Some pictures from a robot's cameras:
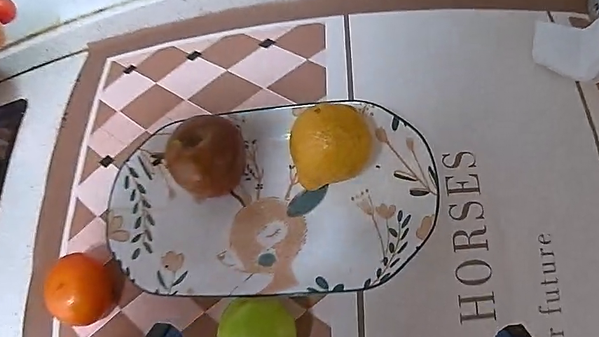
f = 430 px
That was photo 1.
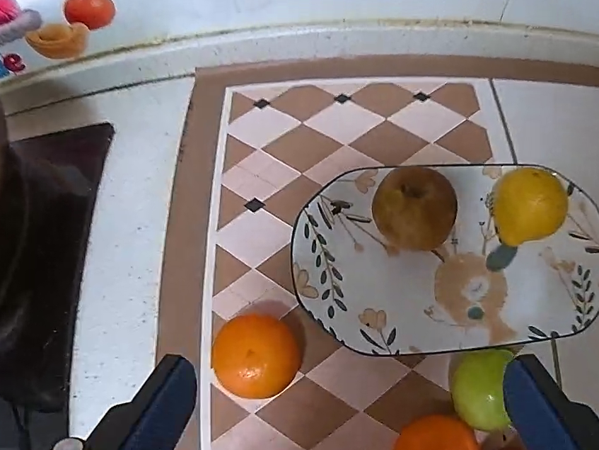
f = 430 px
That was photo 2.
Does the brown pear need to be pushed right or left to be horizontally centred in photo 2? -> left
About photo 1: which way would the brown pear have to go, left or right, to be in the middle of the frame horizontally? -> right
